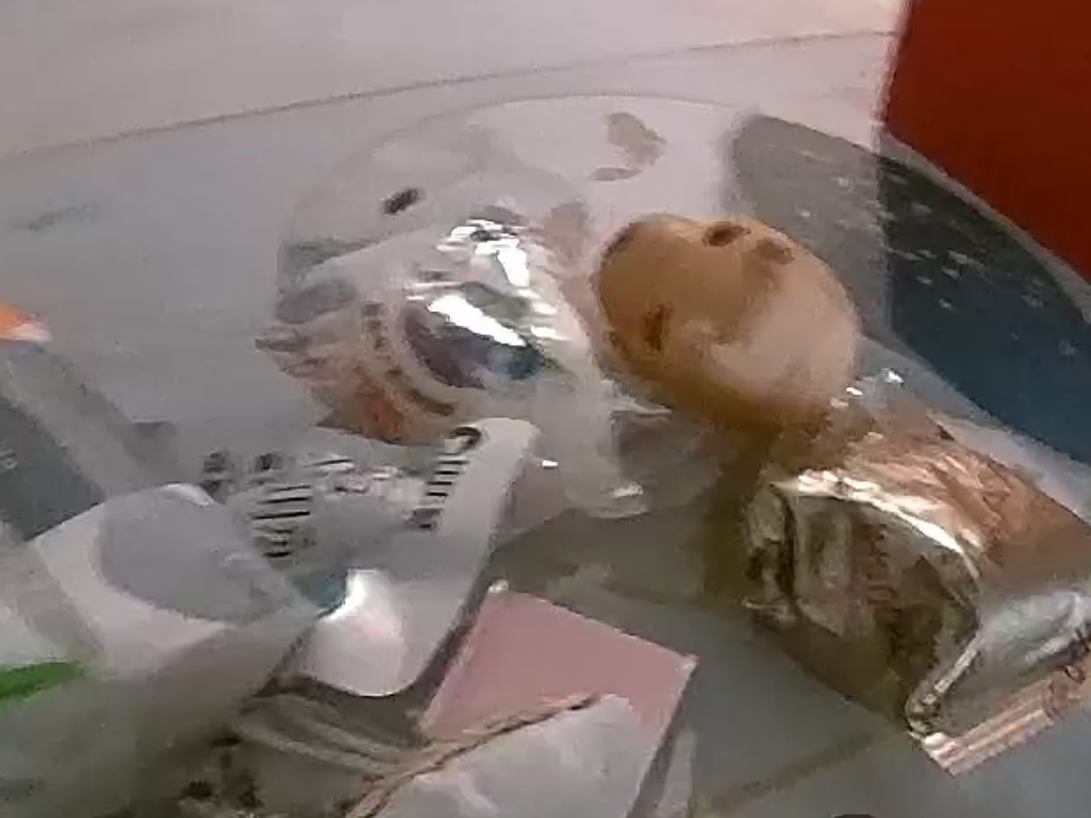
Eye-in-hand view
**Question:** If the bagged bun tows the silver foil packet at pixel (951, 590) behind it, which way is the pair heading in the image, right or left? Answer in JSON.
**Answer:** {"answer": "left"}

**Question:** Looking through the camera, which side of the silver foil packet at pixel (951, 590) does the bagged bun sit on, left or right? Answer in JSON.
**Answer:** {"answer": "left"}

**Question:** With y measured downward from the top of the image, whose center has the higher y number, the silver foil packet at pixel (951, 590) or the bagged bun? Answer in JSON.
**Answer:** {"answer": "the silver foil packet"}

